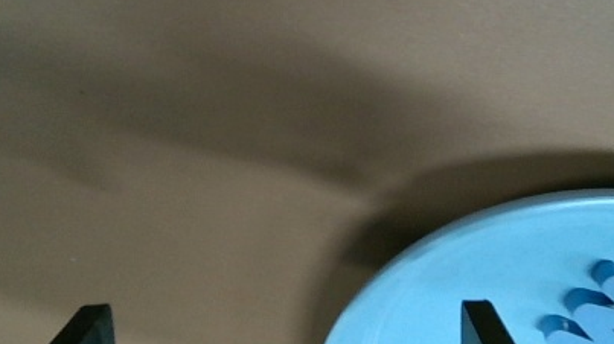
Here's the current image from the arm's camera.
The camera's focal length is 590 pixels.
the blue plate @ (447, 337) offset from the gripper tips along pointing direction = 57 millimeters
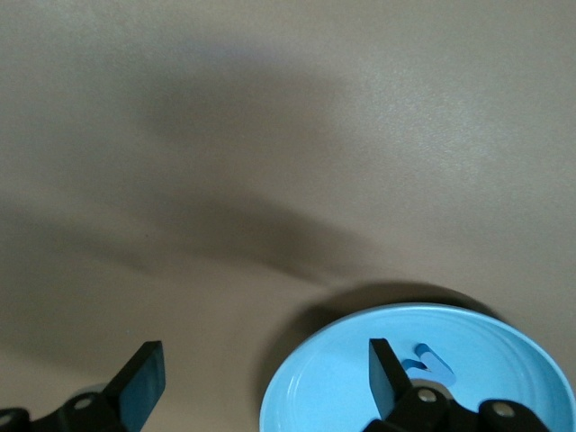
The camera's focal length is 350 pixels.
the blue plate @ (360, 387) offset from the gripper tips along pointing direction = 67 millimeters
